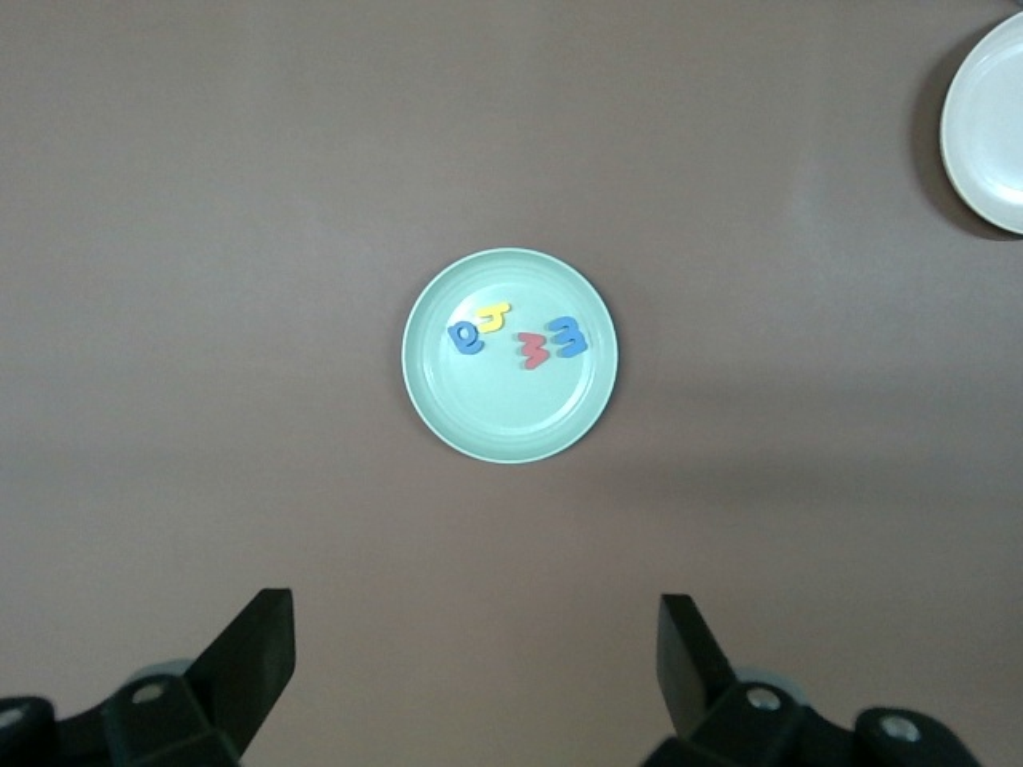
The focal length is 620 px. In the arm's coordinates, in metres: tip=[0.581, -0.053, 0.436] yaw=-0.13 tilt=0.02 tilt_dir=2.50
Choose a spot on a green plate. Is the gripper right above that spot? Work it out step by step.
Green plate: at (505, 403)
Spot straight below the gripper: (515, 420)
Offset right in the picture ≈ -0.009 m
Offset up in the picture ≈ 0.016 m
Picture right, in the arm's axes = (cos(yaw), sin(yaw)) = (cos(-0.13), sin(-0.13)) = (0.992, -0.130)
Picture up, in the arm's axes = (-sin(yaw), cos(yaw)) = (0.130, 0.992)
Move = offset right × picture right + offset up × picture up = -0.009 × (0.992, -0.130) + 0.016 × (0.130, 0.992) = (-0.007, 0.017) m
New position = tip + move = (0.581, -0.053) + (-0.007, 0.017) = (0.574, -0.036) m
Distance to move = √((-0.007)² + 0.017²) = 0.018 m
Lined up (within 0.02 m)? 0.018 < 0.02, so yes
